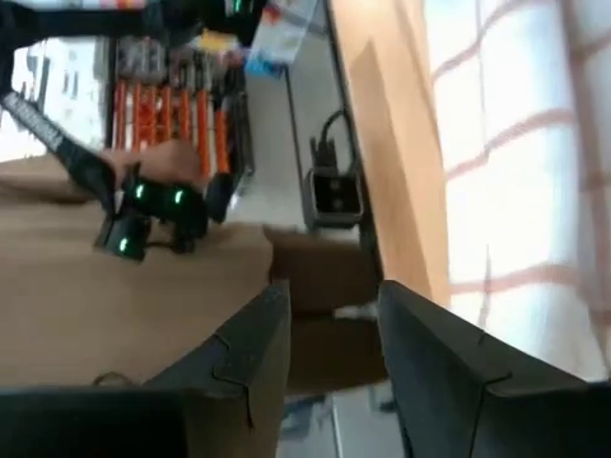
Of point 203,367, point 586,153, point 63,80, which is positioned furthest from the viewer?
point 63,80

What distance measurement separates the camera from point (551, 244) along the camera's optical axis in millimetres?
190

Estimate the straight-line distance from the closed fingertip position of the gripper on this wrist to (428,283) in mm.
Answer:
191

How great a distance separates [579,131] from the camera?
0.18m

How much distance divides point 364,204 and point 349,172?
3.1cm

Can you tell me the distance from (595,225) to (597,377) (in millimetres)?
65

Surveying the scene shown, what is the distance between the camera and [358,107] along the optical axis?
381 millimetres

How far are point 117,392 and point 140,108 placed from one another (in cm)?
332.4

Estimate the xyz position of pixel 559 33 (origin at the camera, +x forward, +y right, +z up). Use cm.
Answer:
(19.2, 11.9, 9.1)

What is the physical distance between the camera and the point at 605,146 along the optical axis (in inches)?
6.88

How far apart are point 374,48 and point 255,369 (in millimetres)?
347

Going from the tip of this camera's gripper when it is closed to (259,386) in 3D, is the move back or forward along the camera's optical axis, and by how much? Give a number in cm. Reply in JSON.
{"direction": "back", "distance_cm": 4.8}

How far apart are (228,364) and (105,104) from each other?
3287 mm

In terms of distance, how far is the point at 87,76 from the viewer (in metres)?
2.89

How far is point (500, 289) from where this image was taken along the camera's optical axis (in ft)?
0.70

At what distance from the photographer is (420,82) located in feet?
0.96

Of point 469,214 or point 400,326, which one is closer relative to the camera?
point 400,326

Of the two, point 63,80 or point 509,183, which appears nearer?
point 509,183

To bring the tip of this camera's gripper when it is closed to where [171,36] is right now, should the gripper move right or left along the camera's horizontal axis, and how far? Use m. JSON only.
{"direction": "left", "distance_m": 0.215}

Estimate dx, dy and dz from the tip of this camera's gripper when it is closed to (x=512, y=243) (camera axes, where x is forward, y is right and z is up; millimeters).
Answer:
(99, 95, 12)

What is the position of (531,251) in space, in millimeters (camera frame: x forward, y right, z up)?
(198, 109, -11)

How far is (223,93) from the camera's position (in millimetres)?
3268

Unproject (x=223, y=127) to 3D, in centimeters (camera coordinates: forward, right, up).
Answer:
(321.5, -63.9, 78.8)

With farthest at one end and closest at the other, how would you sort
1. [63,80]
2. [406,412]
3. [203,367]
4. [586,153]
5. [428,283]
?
1. [63,80]
2. [428,283]
3. [586,153]
4. [406,412]
5. [203,367]

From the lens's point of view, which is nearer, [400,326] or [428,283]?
[400,326]

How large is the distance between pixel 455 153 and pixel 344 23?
22.6 cm

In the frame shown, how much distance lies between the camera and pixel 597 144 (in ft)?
0.58
